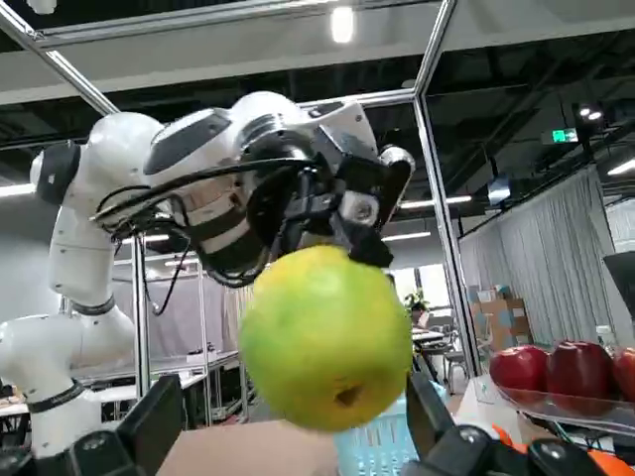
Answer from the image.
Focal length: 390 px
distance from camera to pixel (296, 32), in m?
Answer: 2.62
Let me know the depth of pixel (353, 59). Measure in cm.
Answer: 268
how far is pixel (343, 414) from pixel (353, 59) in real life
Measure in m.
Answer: 2.86
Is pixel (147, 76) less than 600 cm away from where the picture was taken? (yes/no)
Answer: yes
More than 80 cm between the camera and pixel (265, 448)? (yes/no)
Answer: yes
